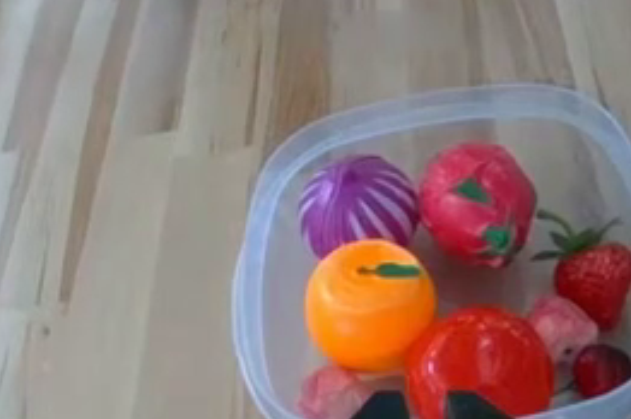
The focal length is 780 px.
the produce located at x=475, y=189 - width: 4.3 cm
the red tomato located at x=475, y=352 range from camera: 27.7 cm
width of the orange fruit located at x=369, y=302: 4.4 cm
the produce located at x=475, y=189 depth estimate: 30.1 cm
